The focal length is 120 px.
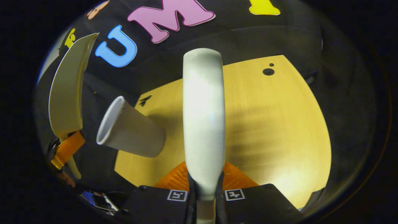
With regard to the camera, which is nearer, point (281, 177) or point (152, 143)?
point (281, 177)

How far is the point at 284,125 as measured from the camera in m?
0.280

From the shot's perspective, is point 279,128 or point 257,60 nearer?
point 279,128

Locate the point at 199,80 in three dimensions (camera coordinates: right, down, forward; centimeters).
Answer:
(0.0, -2.9, 9.0)

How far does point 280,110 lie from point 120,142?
1.755 ft

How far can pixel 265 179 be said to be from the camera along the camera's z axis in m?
0.222

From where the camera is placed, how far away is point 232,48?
1.556ft

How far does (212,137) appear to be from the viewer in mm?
90

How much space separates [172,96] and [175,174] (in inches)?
23.15

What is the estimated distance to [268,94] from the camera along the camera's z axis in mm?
361

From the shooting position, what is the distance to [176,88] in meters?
0.670

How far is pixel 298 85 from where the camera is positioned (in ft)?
1.012

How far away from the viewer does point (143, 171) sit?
1.377 feet

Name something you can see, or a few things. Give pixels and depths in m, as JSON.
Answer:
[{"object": "light wood-grain desktop", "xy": [277, 125], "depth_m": 0.292}, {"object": "broom", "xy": [204, 117], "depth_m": 0.089}]

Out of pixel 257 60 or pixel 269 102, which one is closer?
pixel 269 102

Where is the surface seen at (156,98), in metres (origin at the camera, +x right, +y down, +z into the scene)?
(-0.289, -0.104, 0.728)

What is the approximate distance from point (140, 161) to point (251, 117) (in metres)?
0.538

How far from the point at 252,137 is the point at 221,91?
284 millimetres
